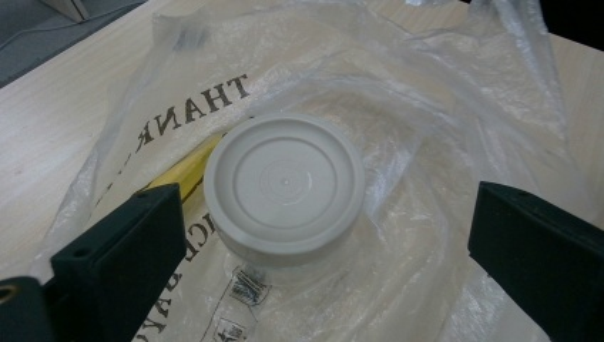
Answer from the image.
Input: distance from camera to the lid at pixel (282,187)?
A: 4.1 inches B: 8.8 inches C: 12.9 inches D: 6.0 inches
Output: D
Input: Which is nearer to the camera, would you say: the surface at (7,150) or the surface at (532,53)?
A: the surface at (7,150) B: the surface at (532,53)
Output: B
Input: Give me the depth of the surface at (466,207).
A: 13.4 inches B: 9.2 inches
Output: B
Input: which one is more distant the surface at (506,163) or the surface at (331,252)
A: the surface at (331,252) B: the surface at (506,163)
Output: B
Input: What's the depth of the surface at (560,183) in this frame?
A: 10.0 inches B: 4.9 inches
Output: A
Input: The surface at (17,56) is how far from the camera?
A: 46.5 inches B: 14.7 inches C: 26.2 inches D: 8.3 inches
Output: A
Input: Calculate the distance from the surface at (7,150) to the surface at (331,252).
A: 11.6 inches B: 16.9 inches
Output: A
